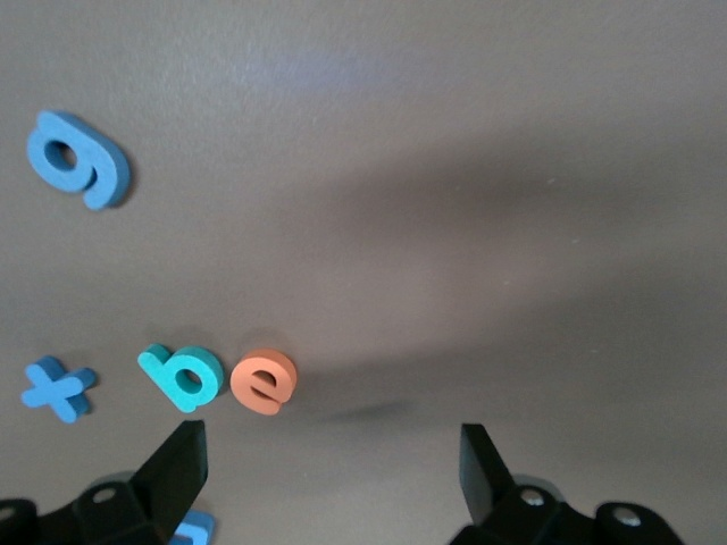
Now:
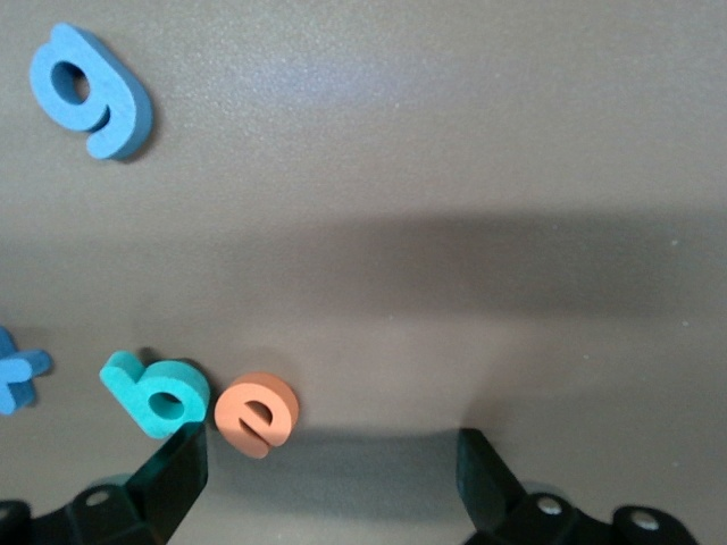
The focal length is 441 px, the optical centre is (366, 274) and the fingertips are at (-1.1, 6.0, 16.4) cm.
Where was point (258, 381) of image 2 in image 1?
[259, 354]
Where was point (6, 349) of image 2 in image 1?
[57, 372]
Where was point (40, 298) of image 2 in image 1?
[75, 327]
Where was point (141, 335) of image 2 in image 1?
[160, 337]
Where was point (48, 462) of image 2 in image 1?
[111, 454]
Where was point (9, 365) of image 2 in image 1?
[63, 383]
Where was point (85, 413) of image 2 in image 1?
[131, 409]
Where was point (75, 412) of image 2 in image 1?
[123, 410]
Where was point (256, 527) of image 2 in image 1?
[283, 463]
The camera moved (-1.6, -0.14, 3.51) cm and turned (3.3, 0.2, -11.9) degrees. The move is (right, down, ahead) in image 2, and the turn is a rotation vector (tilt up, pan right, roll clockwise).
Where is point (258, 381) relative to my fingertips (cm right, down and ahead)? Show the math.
Match in image 1: (259, 354)
Lens distortion: small
Corrected for the turn = (259, 354) rotated by (-3.3, -0.2, 11.9) degrees = (239, 356)
Shift in y = 356 − 381 = -25 px
Pixels from centre = 356 − 274 = 82 px
Depth = (focal length × move down − pixels from centre × move ahead) / shift = (441 × (-0.14) − 82 × 3.51) / (-25) = (-61.74 − 287.82) / (-25) = -349.56 / (-25) = 14.0 cm
Right of the camera = (x − centre x) × depth / focal length = (258 − 366) × 14.0 / 441 = -3.4 cm
Down from the camera = (y − centre y) × depth / focal length = (381 − 274) × 14.0 / 441 = 3.4 cm
From the fingertips = (right, down, depth) − fingertips = (-3.4, 3.4, 14.0) − (-1.1, 6.0, 16.4) = (-2.3, -2.6, -2.4) cm
Between the fingers? no
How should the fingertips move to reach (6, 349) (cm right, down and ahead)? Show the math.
Match in image 1: (57, 372)
Lens distortion: small
Corrected for the turn = (57, 372) rotated by (-3.3, -0.2, 11.9) degrees = (35, 332)
Shift in x = 35 − 6 = 29 px
Pixels from centre = 35 − 366 = -331 px
Depth = (focal length × move right − pixels from centre × move ahead) / shift = (441 × (-1.6) − (-331) × 3.51) / 29 = (-705.6 − (-1161.81)) / 29 = 456.21 / 29 = 15.7 cm
Right of the camera ≈ -13.0 cm
Down from the camera ≈ 2.7 cm
From the fingertips = (right, down, depth) − fingertips = (-13.0, 2.7, 15.7) − (-1.1, 6.0, 16.4) = (-11.9, -3.3, -0.7) cm
Between the fingers? no
